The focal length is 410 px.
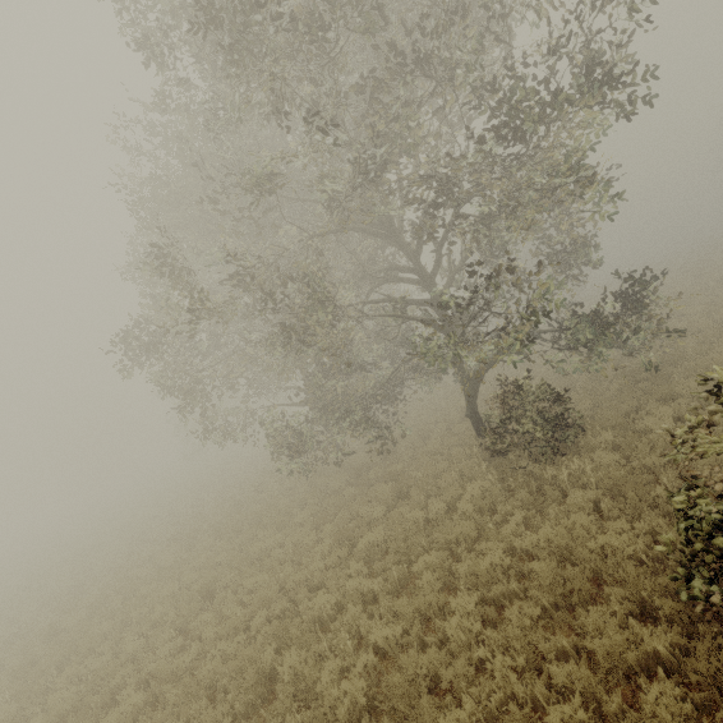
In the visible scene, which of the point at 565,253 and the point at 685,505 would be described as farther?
the point at 565,253

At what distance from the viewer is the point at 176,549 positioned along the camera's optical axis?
679 inches

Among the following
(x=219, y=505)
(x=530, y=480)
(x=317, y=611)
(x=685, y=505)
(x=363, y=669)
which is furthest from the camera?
(x=219, y=505)

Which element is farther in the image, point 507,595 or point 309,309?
point 309,309

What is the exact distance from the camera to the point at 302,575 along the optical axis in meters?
10.3

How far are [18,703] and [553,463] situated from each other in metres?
14.7

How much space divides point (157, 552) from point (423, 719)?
56.8 feet

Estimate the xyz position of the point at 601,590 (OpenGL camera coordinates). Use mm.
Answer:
(3739, -3606, -6476)

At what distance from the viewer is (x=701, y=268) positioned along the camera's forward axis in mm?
28515

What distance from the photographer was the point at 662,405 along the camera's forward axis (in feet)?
36.6

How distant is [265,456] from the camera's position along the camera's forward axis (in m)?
31.7

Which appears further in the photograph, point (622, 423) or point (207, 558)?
point (207, 558)

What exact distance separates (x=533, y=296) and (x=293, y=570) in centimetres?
930

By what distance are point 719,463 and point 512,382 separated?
180 inches

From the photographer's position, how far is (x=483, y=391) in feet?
70.4

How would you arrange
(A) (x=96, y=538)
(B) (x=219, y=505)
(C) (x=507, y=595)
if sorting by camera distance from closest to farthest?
(C) (x=507, y=595)
(B) (x=219, y=505)
(A) (x=96, y=538)

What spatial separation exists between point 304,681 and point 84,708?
521 cm

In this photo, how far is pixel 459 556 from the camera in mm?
8695

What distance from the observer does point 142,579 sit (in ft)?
49.4
